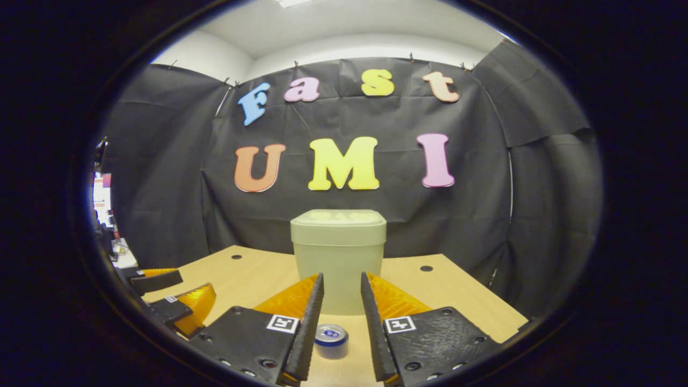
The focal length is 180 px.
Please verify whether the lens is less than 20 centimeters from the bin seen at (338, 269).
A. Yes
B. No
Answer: B
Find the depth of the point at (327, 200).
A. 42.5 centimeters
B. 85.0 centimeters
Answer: B
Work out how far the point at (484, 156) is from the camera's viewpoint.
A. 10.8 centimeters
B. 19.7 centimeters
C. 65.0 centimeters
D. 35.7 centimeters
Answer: C
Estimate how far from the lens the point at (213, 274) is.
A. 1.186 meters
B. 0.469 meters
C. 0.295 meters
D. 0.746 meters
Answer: B
